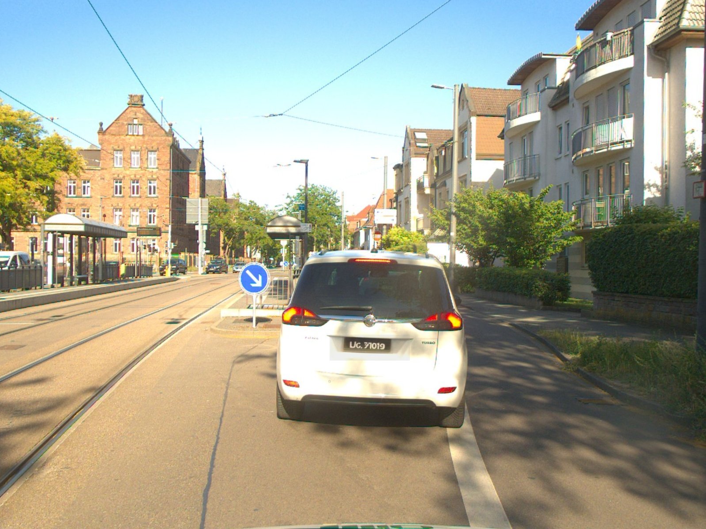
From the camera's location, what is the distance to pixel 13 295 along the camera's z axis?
80.9ft

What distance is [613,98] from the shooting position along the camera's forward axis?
2776 centimetres

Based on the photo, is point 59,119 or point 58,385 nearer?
point 58,385

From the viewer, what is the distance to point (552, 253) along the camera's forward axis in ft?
95.2

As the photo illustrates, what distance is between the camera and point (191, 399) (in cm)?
795

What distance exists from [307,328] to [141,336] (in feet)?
29.7

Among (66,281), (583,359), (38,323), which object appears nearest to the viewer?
(583,359)

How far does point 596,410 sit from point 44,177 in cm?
5637

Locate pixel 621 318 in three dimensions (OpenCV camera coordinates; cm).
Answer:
(670, 129, 1791)

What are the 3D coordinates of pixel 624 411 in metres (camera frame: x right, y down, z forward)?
(2.96, 1.54, 7.87)

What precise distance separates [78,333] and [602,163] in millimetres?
21407

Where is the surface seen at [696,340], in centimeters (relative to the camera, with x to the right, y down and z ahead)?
(394, 83, 826)

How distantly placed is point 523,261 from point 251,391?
22441mm

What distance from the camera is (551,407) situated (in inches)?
316

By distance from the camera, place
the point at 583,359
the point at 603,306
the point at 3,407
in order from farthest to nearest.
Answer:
the point at 603,306 → the point at 583,359 → the point at 3,407

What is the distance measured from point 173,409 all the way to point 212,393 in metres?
0.88

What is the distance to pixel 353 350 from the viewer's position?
6329 millimetres

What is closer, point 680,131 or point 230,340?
point 230,340

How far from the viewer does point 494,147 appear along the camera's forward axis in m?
50.1

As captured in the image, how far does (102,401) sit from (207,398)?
114 centimetres

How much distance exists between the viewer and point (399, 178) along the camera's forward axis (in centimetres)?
7509

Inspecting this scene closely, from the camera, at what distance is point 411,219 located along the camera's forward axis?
221 ft
